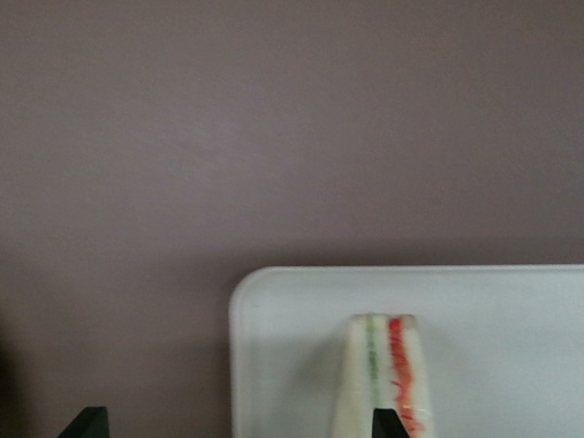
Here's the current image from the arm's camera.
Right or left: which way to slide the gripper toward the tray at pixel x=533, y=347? Right.
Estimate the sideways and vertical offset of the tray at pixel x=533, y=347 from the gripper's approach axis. Right: 0.216 m / down: 0.040 m.
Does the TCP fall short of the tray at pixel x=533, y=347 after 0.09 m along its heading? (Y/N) Y.
